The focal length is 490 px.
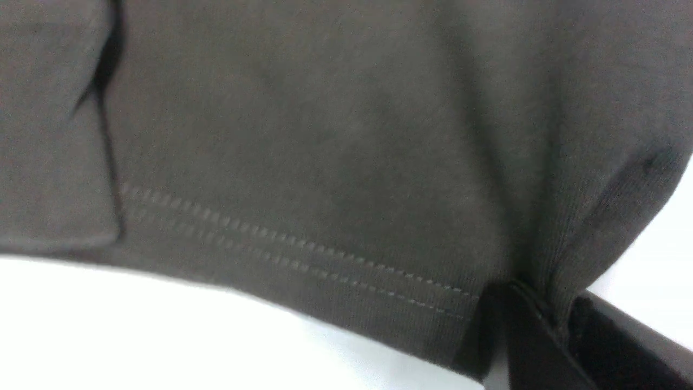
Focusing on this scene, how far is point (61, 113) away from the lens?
12.4 centimetres

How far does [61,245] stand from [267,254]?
0.052 m

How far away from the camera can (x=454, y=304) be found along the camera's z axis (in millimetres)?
126

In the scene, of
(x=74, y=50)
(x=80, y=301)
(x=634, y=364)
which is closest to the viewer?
(x=634, y=364)

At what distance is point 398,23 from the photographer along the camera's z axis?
12.9 centimetres

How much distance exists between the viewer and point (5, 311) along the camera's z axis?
147 mm

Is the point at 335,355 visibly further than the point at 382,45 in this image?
Yes

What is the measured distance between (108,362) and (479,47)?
14.7 cm

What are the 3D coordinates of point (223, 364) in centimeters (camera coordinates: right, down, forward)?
(-4.1, 5.4, 16.2)

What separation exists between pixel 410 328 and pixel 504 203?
4.1cm

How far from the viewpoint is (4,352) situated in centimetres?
15.3

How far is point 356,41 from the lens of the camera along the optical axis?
12.7cm

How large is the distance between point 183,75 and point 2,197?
0.055 metres

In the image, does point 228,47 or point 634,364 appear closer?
point 634,364

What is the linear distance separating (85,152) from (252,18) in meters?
0.054

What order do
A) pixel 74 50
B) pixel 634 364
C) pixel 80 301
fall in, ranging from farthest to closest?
pixel 80 301 → pixel 74 50 → pixel 634 364

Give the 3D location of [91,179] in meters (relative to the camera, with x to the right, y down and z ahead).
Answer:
(-0.065, -0.006, 0.124)

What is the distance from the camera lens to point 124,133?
125 millimetres

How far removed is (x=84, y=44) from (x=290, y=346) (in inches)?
4.19

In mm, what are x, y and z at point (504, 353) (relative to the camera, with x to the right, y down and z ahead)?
(31, 30, 96)

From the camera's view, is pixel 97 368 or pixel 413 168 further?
pixel 97 368

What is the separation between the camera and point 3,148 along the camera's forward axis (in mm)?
125

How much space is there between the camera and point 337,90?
12.8 cm
